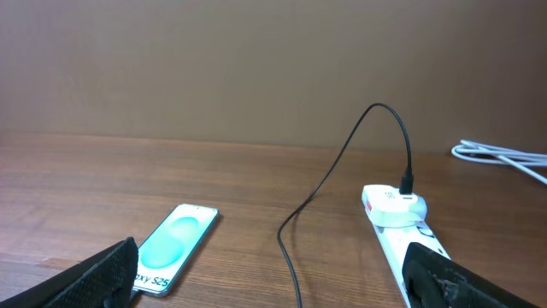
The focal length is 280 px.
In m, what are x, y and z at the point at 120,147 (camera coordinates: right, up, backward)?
(-0.343, 0.013, -0.632)

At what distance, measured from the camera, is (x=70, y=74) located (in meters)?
0.638

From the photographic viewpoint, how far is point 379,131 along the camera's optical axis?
0.606 m

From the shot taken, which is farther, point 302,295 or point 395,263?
point 395,263

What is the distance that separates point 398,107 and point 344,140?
13.2cm

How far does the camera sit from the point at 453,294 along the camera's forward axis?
0.229 feet

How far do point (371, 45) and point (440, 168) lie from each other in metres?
0.278

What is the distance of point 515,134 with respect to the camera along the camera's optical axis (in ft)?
1.881

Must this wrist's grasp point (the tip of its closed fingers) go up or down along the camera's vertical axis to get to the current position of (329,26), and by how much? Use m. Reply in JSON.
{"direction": "up", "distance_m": 0.278}

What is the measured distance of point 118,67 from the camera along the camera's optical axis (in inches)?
24.21

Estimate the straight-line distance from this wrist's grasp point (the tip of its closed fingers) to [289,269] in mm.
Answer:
250

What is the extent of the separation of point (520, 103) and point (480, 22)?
0.611 feet

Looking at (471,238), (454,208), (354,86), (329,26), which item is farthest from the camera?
(354,86)

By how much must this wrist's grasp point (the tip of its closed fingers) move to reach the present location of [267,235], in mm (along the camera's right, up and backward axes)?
(-4, -76, -279)

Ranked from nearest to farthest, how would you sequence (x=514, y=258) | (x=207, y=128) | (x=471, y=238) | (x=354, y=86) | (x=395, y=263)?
(x=395, y=263), (x=514, y=258), (x=471, y=238), (x=354, y=86), (x=207, y=128)

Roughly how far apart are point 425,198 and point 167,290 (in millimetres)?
404

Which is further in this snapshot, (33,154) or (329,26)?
(33,154)

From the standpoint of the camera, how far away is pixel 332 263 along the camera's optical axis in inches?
12.96

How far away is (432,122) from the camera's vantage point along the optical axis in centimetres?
58.4

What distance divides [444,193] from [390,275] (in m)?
0.228

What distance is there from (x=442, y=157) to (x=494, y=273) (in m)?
0.320

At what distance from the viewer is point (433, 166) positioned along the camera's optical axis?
552 millimetres

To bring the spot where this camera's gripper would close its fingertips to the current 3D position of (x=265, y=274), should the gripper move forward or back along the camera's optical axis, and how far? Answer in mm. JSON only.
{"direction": "forward", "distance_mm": 220}

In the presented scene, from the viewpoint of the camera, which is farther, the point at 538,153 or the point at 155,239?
the point at 538,153

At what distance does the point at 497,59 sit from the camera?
51.7 cm

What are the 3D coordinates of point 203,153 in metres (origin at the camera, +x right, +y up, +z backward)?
(-0.146, -0.001, -0.604)

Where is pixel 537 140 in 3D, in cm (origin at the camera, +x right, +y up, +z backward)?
(55.6, 2.6, -57.3)
